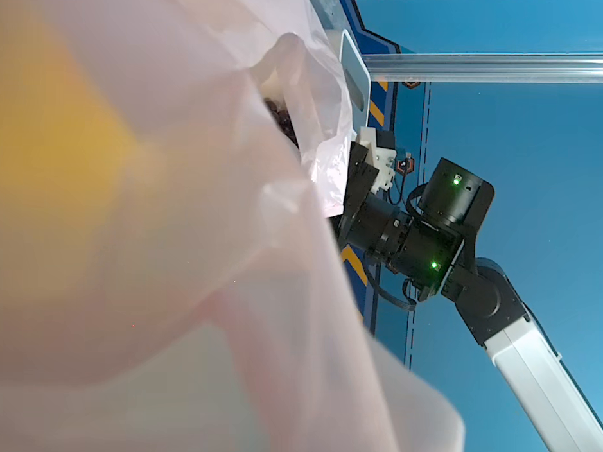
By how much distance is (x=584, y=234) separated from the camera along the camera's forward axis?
29.42 inches

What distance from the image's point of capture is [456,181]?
0.420 m

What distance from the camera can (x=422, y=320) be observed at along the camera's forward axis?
83.9 centimetres

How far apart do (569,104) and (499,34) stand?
0.684 feet

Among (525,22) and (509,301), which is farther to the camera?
(525,22)

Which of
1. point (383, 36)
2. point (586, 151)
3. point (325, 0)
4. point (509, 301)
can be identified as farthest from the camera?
point (383, 36)

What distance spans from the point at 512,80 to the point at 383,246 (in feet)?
2.066

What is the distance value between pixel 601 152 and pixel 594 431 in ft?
1.960

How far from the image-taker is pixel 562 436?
385mm

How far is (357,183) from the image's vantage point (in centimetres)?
43.9

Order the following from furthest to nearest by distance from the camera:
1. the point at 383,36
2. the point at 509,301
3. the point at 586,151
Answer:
the point at 383,36 → the point at 586,151 → the point at 509,301

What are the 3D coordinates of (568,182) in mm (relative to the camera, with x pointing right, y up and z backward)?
(537, 80, -773)

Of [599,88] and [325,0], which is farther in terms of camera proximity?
[599,88]

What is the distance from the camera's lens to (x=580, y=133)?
30.61 inches

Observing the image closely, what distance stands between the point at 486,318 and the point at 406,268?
0.300ft

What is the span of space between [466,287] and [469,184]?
3.86 inches

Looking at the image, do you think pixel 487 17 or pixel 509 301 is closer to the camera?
pixel 509 301

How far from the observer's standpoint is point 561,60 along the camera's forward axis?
2.584 feet

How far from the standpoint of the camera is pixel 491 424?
76.2 centimetres

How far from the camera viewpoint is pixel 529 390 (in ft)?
1.301

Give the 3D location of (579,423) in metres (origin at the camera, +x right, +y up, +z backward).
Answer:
(0.262, -0.175, -0.379)

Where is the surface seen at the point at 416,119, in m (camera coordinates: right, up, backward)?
(0.258, 0.223, -0.919)

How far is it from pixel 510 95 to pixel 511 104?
2.2 cm
